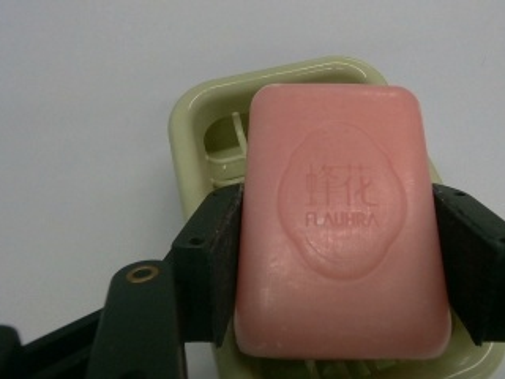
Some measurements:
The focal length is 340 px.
Question: With the camera turning rightward, would whatever is at the centre of the current view leave the shot later or earlier than the pink soap bar?
Answer: earlier

Question: If the camera pans left, will the pink soap bar drift toward the middle of the frame?
Answer: no

